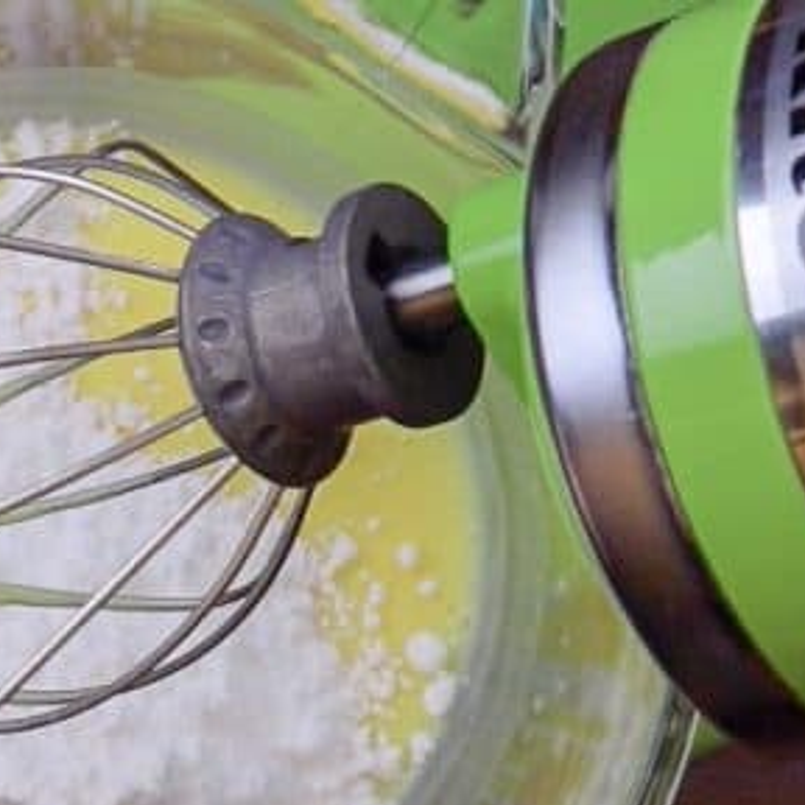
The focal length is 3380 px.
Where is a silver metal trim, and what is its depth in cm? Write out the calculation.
Pixel: (621, 429)
Edges: (554, 99), (733, 736)
Size in the image = √((733 - 554)² + (736 - 99)²) = 662 px
Real size ≈ 10.8 cm
Distance from the camera = focal length · real size / size in the image = 3380 · 10.8 / 662 = 55.1 cm
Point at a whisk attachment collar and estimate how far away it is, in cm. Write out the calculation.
Pixel: (325, 331)
Edges: (191, 378), (448, 289)
Size in the image = √((448 - 191)² + (378 - 289)²) = 272 px
Real size ≈ 4.7 cm
Distance from the camera = focal length · real size / size in the image = 3380 · 4.7 / 272 = 58.4 cm
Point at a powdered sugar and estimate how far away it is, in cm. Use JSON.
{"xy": [90, 786], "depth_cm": 70.9}
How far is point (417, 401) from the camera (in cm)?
59.1
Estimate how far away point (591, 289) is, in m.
0.54
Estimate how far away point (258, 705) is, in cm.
71.5
